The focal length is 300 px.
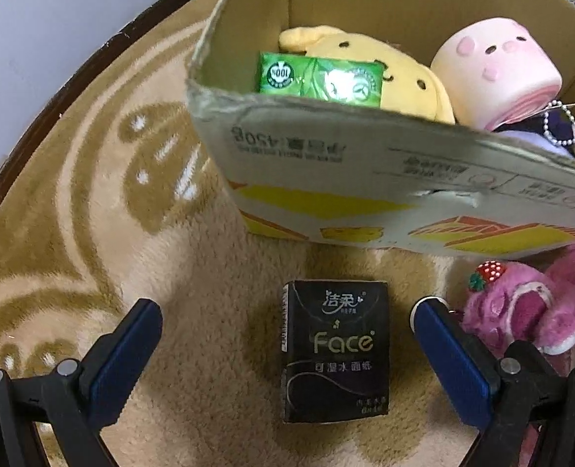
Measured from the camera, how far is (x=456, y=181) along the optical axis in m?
0.068

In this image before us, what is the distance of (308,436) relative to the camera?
0.126 metres

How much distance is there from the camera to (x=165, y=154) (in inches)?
7.33

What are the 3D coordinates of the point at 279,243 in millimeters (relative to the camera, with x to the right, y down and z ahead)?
(-4, 5, 158)

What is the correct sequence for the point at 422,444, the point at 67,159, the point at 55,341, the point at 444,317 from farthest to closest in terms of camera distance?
the point at 67,159
the point at 55,341
the point at 422,444
the point at 444,317

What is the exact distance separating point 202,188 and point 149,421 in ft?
0.443

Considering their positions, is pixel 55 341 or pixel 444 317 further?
pixel 55 341

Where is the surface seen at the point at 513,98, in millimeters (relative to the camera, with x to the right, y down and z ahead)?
(114, -66, 110)

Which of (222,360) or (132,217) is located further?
(132,217)

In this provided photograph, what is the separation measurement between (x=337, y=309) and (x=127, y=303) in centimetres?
11.7

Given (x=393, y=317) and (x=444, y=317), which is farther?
(x=393, y=317)

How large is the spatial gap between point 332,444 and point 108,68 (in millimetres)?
349

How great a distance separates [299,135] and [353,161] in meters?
0.016

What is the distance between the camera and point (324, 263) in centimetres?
15.6

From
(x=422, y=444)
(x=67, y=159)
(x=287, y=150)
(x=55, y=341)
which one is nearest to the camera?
(x=287, y=150)

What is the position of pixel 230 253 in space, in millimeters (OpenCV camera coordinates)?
(-30, 11, 156)

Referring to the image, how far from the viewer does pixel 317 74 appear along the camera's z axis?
0.113 meters

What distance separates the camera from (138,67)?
22.0 centimetres

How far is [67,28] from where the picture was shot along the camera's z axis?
0.582 meters

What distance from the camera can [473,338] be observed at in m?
0.079

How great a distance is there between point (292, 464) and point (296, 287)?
93 mm

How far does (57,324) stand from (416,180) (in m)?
0.216

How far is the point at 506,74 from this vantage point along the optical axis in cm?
10.8
